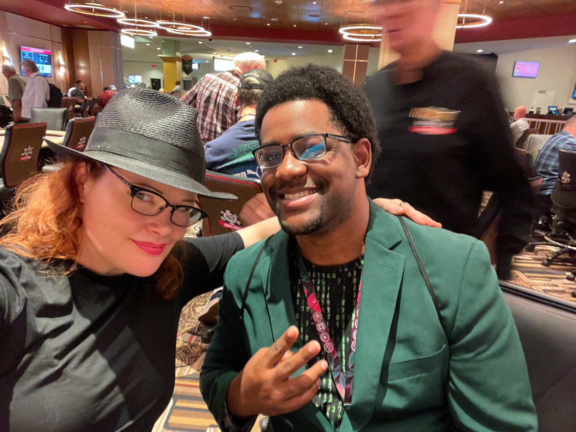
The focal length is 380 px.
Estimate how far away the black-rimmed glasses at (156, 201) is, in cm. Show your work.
Edges: (101, 164), (207, 214)
Real size ≈ 17.6 cm
Apparent size = √((207 - 101)² + (214 - 164)²) = 117 px
Depth = focal length · real size / apparent size = 380 · 17.6 / 117 = 57.2 cm
